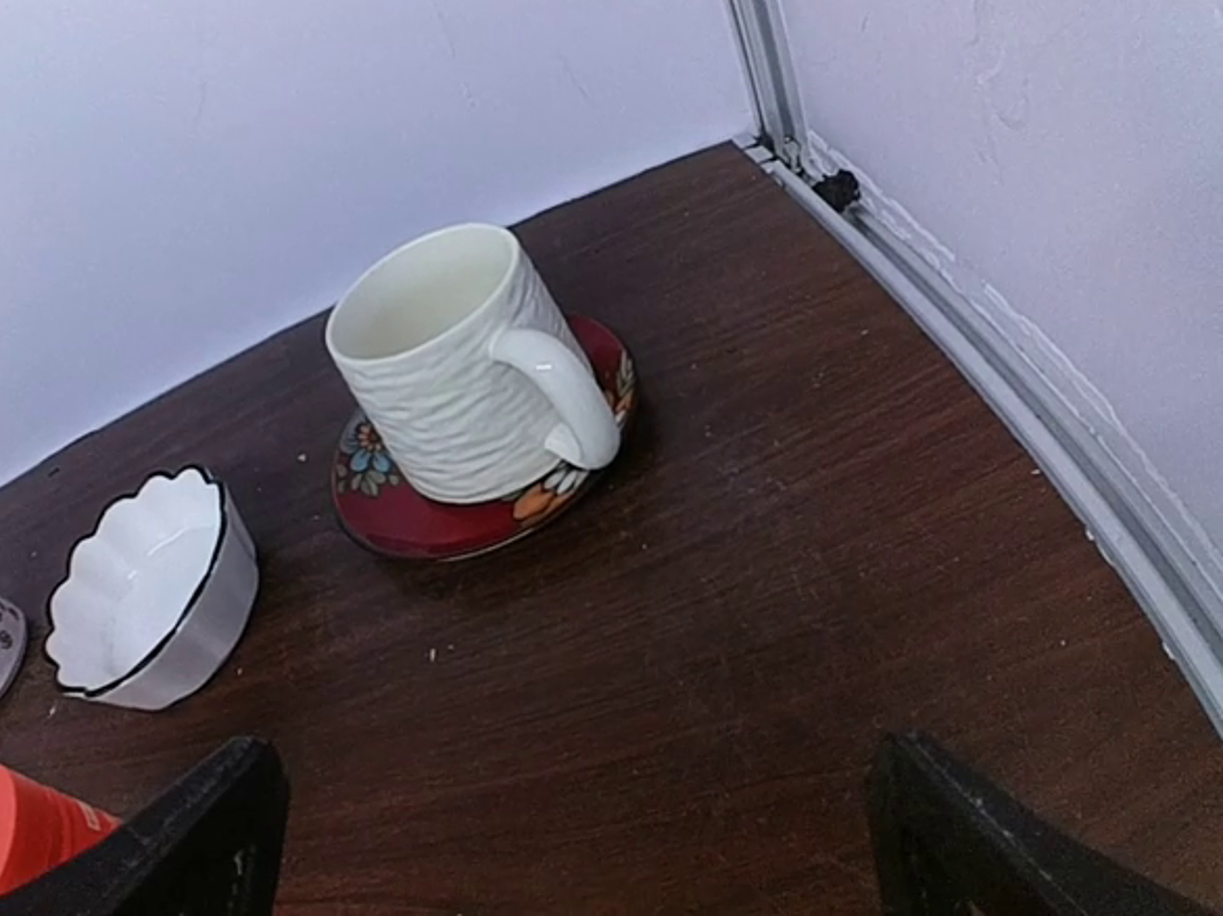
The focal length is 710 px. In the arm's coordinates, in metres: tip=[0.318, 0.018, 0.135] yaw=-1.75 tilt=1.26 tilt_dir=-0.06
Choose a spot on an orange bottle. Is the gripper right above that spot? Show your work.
Orange bottle: at (46, 821)
Where the gripper would land: (728, 891)
Gap right in the image ≈ -0.184 m
Gap up in the image ≈ -0.005 m (measured parallel to the ground, though from here the point appears above the landing spot)
Image right, in the arm's axes = (cos(yaw), sin(yaw)) = (cos(-1.75), sin(-1.75)) = (-0.178, -0.984)
Image up, in the arm's axes = (-sin(yaw), cos(yaw)) = (0.984, -0.178)
Move = gap right × image right + gap up × image up = -0.184 × (-0.178, -0.984) + (-0.005) × (0.984, -0.178) = (0.028, 0.182) m
Goal = tip + move = (0.318, 0.018) + (0.028, 0.182) = (0.346, 0.200) m
Distance to move = √(0.028² + 0.182²) = 0.184 m
Lined up (within 0.02 m)? 0.184 ≥ 0.02, so no
